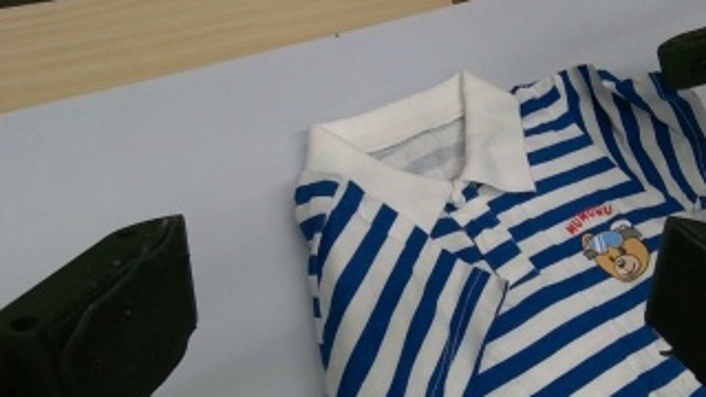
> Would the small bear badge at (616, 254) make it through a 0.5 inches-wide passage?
no
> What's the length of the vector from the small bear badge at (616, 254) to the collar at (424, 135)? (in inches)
5.0
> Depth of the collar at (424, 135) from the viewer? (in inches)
10.7
